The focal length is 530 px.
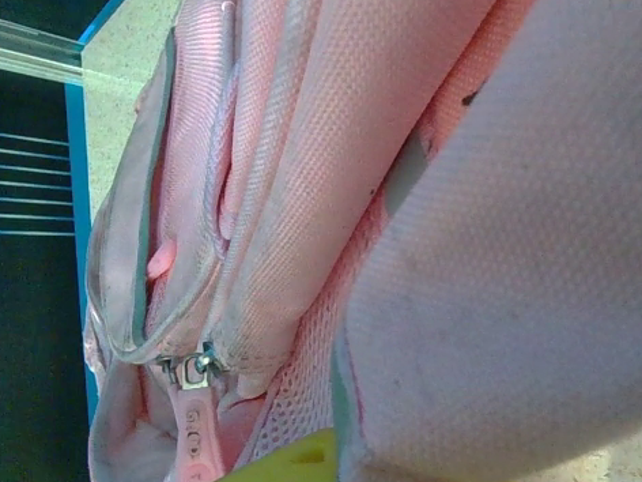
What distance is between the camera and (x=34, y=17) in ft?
2.004

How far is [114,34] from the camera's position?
0.550 meters

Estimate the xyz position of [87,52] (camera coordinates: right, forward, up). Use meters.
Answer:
(-0.254, 0.603, 0.206)

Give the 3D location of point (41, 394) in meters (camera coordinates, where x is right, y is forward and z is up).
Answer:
(-0.304, 0.587, -0.167)

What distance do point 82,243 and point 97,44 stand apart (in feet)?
0.714

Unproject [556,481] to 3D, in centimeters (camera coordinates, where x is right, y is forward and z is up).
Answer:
(9.7, 20.9, -9.9)

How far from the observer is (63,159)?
25.67 inches

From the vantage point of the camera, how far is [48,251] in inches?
24.50

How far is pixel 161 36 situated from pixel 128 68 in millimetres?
67

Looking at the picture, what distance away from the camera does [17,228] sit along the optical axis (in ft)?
1.981

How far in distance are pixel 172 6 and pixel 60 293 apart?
13.76 inches

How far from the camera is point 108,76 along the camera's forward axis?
55.8 centimetres

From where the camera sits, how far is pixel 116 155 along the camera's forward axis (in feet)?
1.756

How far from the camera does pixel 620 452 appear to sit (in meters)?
0.192

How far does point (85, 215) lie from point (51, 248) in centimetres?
5.9

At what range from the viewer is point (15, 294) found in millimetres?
591

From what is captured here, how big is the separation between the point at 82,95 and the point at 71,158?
7.4 centimetres
